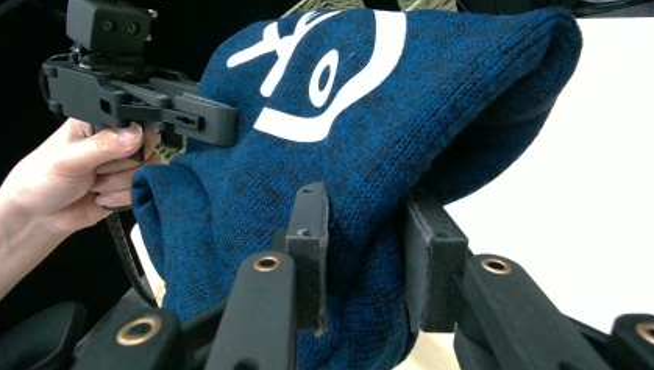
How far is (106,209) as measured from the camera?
0.271 m

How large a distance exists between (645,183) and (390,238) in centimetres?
28.6

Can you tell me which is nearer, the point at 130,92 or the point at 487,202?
the point at 130,92

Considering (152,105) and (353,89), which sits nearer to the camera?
(353,89)

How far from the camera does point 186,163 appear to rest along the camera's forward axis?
8.81 inches

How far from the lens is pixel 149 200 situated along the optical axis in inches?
7.99

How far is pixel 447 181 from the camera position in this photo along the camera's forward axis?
10.7cm

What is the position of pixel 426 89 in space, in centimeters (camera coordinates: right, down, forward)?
(2.4, -2.3, 8.3)

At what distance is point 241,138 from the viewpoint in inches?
8.21

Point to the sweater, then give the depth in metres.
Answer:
(403,120), 0.084 metres

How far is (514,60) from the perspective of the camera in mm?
75

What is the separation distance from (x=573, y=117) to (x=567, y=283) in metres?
0.173

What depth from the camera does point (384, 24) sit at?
118 millimetres

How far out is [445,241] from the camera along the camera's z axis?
2.81 inches

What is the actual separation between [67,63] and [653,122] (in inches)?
17.84

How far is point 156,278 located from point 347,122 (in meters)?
0.447

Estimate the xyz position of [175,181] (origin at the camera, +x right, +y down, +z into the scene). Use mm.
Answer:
(-89, -2, 199)

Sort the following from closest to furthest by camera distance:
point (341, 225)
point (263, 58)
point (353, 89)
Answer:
point (341, 225)
point (353, 89)
point (263, 58)
